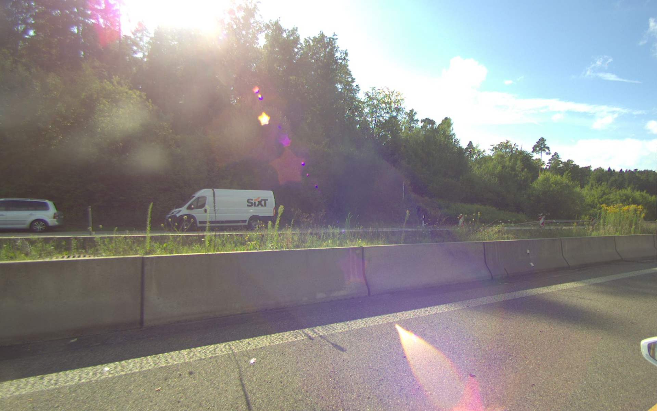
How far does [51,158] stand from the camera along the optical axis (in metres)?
20.5

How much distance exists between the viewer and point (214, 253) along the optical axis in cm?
484

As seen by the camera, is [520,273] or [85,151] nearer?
[520,273]

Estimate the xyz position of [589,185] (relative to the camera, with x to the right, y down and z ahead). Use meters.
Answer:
(48.94, -4.09, 63.69)

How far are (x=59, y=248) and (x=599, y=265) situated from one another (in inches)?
510

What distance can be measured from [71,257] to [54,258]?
41 cm

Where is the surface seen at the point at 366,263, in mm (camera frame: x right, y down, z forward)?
(655, 978, 6186)

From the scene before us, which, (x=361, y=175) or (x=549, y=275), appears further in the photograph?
(x=361, y=175)

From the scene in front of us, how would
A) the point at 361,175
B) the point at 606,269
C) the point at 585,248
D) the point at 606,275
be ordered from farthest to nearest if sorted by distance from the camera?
the point at 361,175 > the point at 585,248 > the point at 606,269 > the point at 606,275

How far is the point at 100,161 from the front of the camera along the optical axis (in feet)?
68.2

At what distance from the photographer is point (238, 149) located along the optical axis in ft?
86.0

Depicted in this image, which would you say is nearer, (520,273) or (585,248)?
(520,273)

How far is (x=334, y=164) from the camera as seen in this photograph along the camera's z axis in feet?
110

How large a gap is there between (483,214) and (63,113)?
139ft

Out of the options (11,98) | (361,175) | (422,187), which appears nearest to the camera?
(11,98)

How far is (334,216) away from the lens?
31.4 metres

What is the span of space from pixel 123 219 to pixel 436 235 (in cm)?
2195

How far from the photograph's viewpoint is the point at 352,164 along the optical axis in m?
33.4

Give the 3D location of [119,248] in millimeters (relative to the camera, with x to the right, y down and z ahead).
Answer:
(-3226, 588, 5129)

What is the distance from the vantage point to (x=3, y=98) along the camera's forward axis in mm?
20391

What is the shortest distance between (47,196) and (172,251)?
21.8m

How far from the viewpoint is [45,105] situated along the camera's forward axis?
1997 centimetres

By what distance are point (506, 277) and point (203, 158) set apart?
77.7 ft
